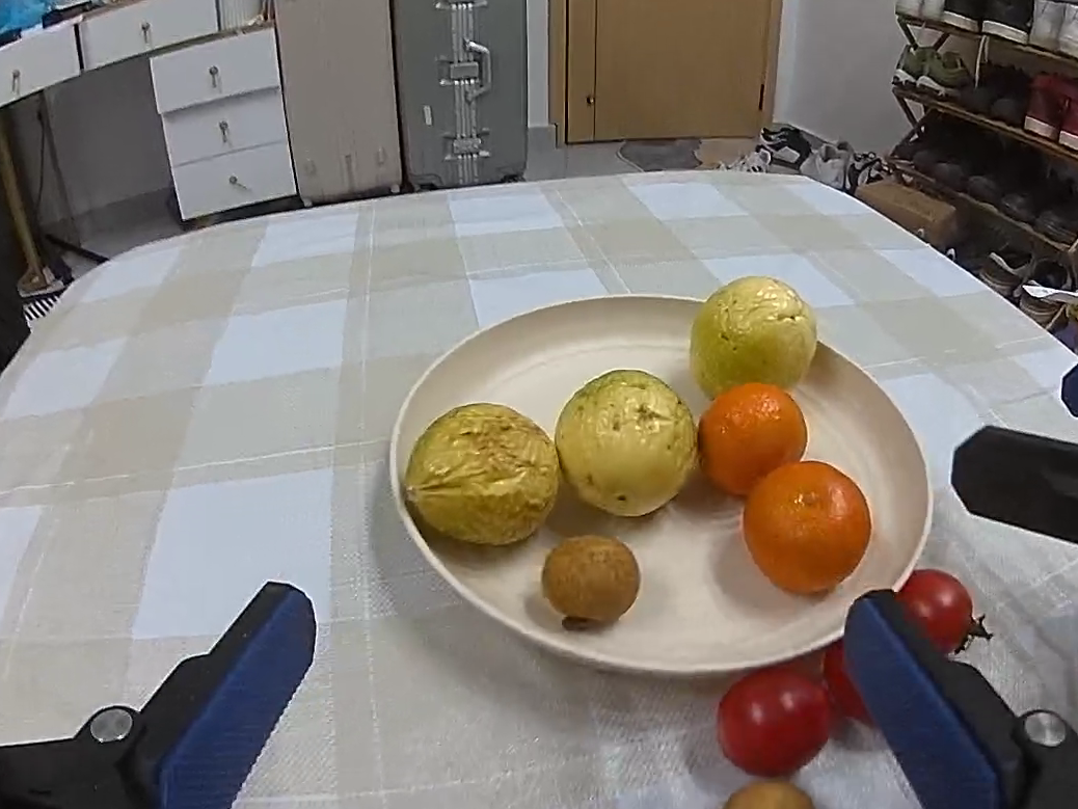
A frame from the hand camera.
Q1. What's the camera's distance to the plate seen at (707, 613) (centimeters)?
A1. 22.1 centimeters

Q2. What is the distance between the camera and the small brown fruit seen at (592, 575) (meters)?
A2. 0.205 meters

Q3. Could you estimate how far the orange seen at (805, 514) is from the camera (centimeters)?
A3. 21.2 centimeters

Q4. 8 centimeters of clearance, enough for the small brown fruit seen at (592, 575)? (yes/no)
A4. yes

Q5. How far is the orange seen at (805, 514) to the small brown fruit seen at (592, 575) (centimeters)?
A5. 7.7 centimeters

